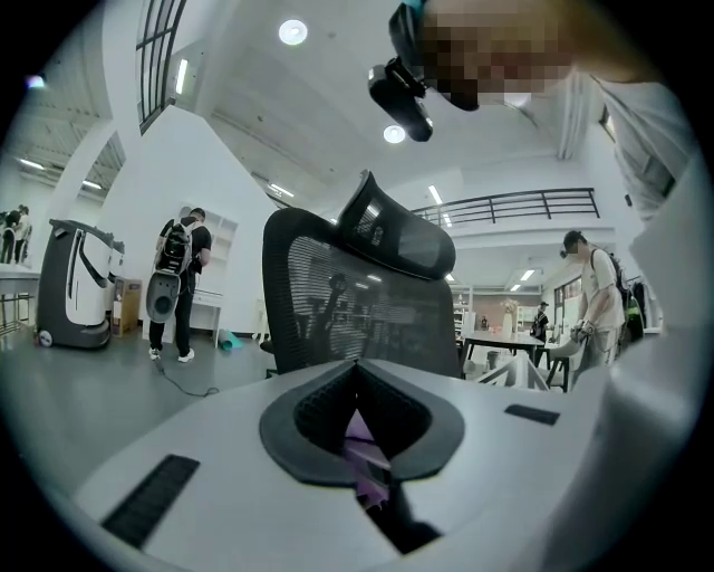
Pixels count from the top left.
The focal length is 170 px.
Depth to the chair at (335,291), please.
Maybe 0.239m.

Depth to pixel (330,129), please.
Maybe 3.661m.

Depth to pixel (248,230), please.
Maybe 2.434m.

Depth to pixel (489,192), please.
Maybe 3.058m.

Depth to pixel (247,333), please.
Maybe 2.586m.

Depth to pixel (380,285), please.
Maybe 0.310m.

